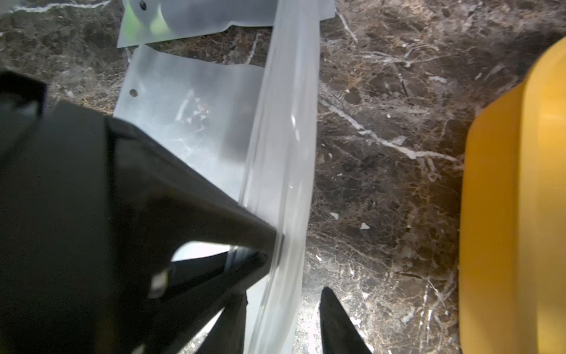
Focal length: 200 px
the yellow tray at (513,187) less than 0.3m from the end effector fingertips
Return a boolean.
True

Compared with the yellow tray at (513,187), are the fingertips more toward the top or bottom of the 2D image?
Bottom

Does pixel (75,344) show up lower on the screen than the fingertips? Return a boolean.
True

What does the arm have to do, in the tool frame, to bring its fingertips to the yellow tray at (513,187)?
Right: 0.140m, up: 0.032m and forward: 0.044m

